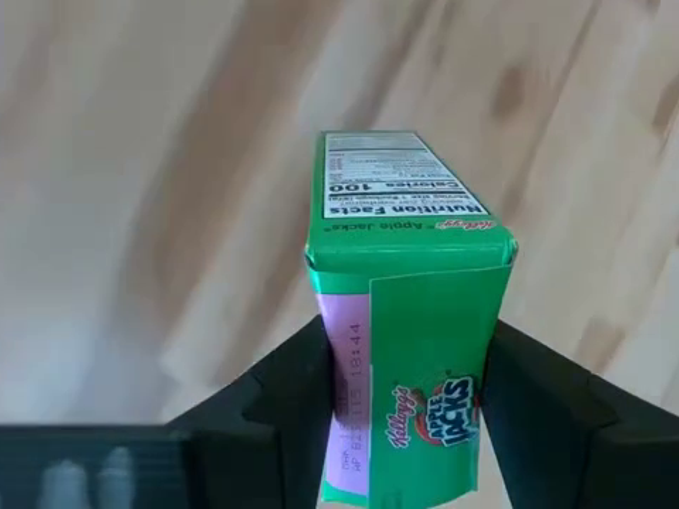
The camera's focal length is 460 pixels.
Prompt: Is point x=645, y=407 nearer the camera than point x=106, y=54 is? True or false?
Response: True.

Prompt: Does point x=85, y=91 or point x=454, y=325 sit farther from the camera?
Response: My answer is point x=85, y=91.

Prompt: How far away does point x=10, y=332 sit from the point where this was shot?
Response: About 22.3 centimeters from the camera.

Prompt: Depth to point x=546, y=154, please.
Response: I'd estimate 27.1 centimeters.

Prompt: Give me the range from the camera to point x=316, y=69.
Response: I'd say 24.2 centimeters.

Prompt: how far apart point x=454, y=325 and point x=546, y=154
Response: It comes to 22.6 centimeters.

